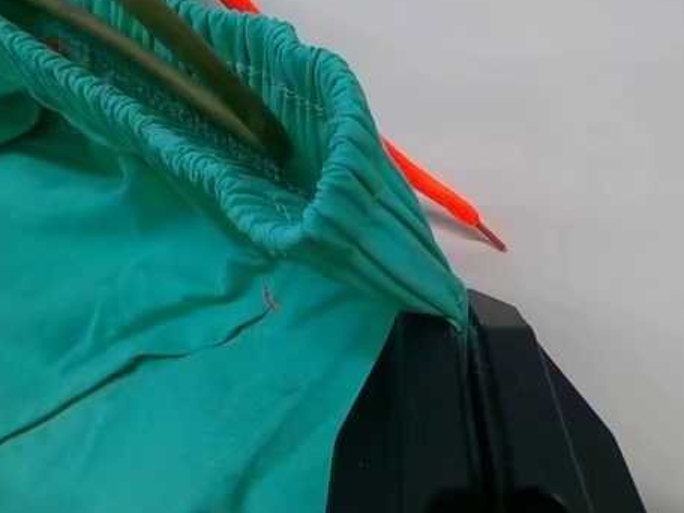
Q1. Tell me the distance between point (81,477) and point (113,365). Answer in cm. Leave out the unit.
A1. 2.5

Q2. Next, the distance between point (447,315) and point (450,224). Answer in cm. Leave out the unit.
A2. 10.9

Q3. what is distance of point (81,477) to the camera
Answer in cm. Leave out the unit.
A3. 13.3

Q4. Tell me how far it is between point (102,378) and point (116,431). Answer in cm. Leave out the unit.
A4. 1.4

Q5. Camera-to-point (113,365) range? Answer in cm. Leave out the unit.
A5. 14.4

